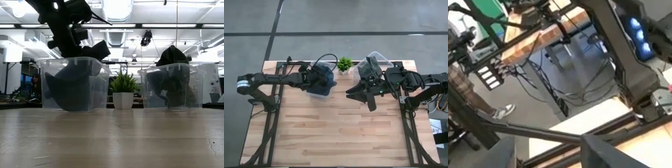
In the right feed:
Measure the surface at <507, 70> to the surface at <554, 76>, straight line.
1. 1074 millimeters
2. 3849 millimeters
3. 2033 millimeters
1
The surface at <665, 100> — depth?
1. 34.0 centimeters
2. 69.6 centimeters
2
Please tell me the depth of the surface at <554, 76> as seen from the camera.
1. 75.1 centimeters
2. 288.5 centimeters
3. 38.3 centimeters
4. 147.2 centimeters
2
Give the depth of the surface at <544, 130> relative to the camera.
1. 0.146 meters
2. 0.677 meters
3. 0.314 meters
2
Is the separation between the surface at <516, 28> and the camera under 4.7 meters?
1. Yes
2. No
1
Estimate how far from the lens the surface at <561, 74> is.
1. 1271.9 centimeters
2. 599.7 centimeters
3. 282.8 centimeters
3
